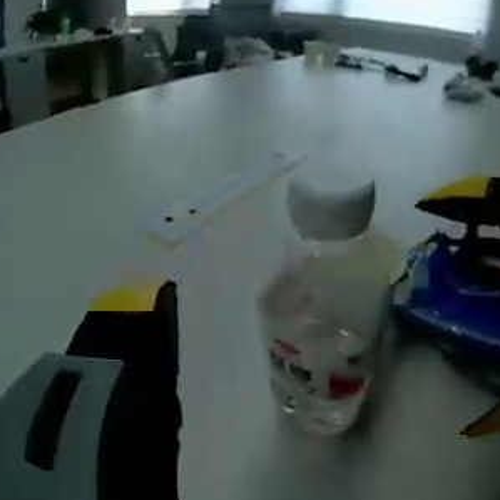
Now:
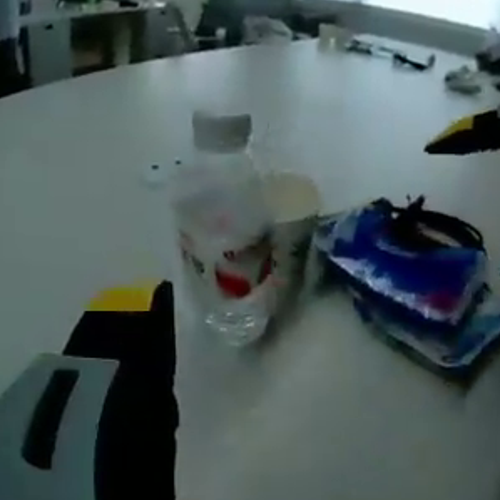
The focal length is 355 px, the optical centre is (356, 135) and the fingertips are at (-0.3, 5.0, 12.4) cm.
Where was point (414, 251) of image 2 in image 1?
[497, 290]
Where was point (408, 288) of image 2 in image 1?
out of view
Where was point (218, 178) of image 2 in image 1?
[334, 270]
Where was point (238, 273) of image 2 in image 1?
[354, 374]
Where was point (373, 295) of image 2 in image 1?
[466, 344]
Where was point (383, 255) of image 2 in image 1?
[465, 298]
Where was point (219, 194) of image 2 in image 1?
[335, 290]
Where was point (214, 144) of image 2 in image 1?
[331, 230]
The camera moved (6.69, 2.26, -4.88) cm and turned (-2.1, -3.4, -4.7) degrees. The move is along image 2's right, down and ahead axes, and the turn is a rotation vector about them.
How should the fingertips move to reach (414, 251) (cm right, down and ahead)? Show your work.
Same point in image 1: (497, 290)
Lens distortion: too large to triangulate
Depth: about 30.6 cm
Right of the camera: about 5.2 cm
Down from the camera: about 10.5 cm
From the fingertips = (right, down, depth) - fingertips = (5.2, 10.5, 30.6) - (-0.3, 5.0, 12.4) = (5.5, 5.5, 18.2) cm
Is that point where the fingertips would close? no
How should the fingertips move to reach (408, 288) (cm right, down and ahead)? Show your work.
Same point in image 1: out of view, so can't triangulate
Depth: about 27.0 cm
Right of the camera: about 4.3 cm
Down from the camera: about 12.6 cm
From the fingertips = (right, down, depth) - fingertips = (4.3, 12.6, 27.0) - (-0.3, 5.0, 12.4) = (4.6, 7.6, 14.6) cm
Is that point where the fingertips would close? no
